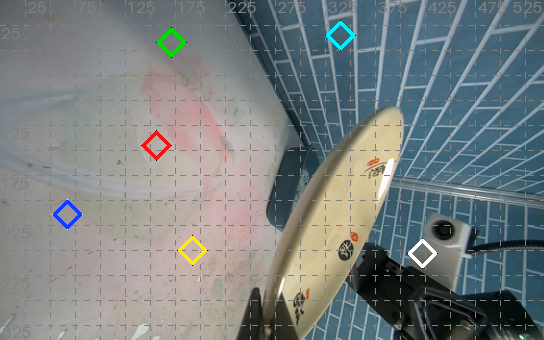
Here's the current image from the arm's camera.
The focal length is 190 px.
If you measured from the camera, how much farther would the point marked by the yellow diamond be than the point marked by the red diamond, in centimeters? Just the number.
7.8
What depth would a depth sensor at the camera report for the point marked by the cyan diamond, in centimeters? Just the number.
29.9
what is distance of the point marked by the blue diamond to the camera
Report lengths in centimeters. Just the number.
17.4
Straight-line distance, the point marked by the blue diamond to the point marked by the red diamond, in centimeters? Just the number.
10.2
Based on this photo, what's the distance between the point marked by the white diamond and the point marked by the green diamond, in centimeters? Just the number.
39.1
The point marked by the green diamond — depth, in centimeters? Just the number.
22.8
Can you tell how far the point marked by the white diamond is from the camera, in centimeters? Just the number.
23.7
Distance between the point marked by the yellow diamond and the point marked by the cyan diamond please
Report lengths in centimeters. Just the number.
39.7
